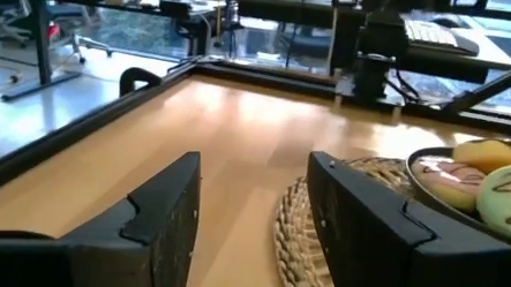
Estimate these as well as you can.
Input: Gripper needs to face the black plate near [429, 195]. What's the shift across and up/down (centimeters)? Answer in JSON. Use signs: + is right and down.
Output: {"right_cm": 20.2, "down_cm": 16.6}
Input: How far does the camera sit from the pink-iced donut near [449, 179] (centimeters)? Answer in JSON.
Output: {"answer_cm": 39.6}
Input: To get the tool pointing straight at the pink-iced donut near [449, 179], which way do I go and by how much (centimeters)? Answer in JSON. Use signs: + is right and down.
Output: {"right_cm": 23.0, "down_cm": 15.7}
